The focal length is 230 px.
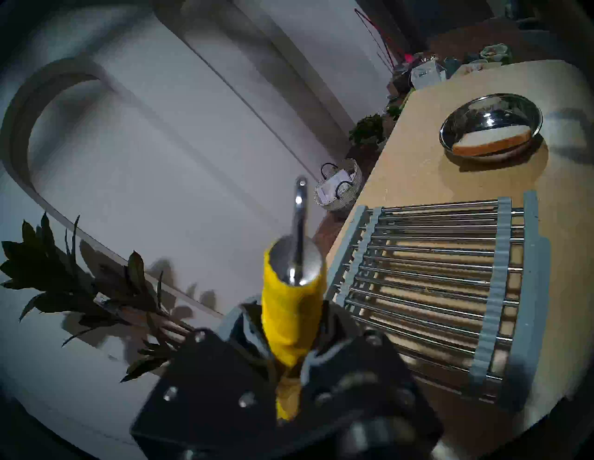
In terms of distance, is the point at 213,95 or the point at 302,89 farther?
the point at 302,89

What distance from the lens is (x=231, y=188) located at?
1669 millimetres

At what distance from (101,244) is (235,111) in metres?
1.20

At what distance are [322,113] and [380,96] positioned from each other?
80.5 centimetres

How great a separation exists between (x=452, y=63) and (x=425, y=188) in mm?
2146

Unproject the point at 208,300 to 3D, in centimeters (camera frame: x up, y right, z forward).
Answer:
(-52.6, -61.3, 160.6)

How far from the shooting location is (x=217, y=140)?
1.43m

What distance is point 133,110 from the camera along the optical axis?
1.27m

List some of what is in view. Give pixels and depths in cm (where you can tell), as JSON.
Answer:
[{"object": "steel dish", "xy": [527, 109]}, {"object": "knife", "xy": [291, 308], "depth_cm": 7.3}]

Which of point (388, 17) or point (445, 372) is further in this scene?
point (388, 17)

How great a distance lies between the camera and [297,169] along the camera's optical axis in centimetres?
179.5

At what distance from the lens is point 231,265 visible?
66.86 inches

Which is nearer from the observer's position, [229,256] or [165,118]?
[165,118]

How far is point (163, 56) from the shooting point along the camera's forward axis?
3.890ft

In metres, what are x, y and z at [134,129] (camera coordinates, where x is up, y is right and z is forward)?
(0.627, -0.996, 1.287)

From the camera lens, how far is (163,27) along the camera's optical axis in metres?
1.15

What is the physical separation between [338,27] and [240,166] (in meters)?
1.89

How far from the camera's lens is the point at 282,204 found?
173.6 cm
